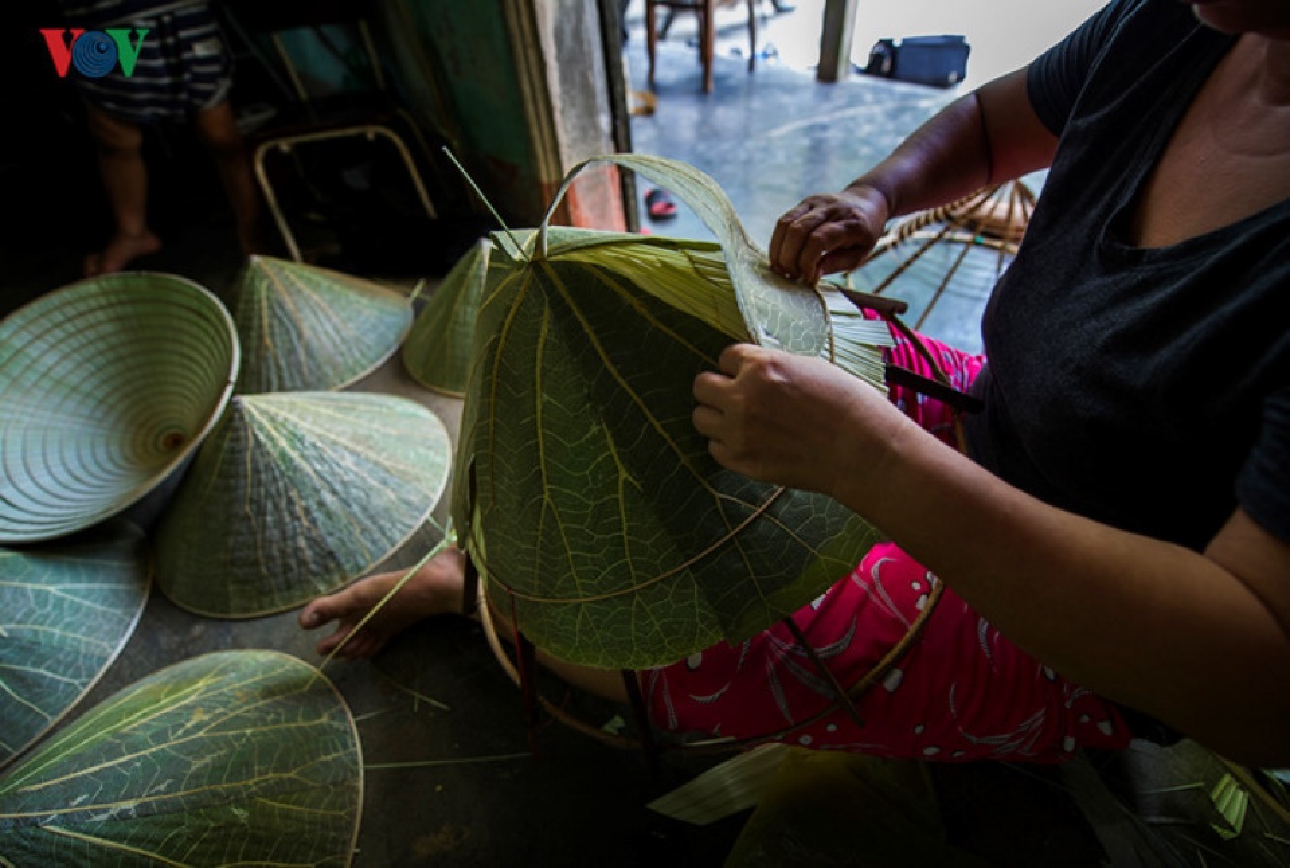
What's the range from the camera to the conical leaf hat at (633, 448)?
A: 57.9 cm
B: 19.8 cm
C: 11.6 cm
D: 33.9 cm
Answer:
A
As seen in the photo, which lies farther from the camera: pixel (855, 401) or the pink floral pants at (918, 689)?
A: pixel (855, 401)
B: the pink floral pants at (918, 689)
Answer:
B
Relative to the camera, is pixel (1274, 237) nearer than pixel (1101, 371)?
A: Yes
B: No
Answer:
A
How much distance separates the camera from pixel (648, 456)?
A: 58.0 cm
B: 29.7 cm
C: 221.7 cm
D: 113.4 cm
Answer:
A
